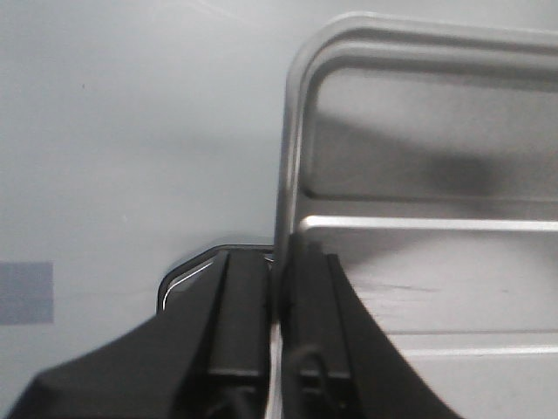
Measured in 3D, the distance from the point at (444, 37) to the point at (399, 247) is 71 millimetres.
Between the point at (286, 142) and the point at (65, 150), the greater distance from the camera belongs to the point at (65, 150).
Along the camera's viewing axis, the point at (444, 37) is 118 millimetres out.
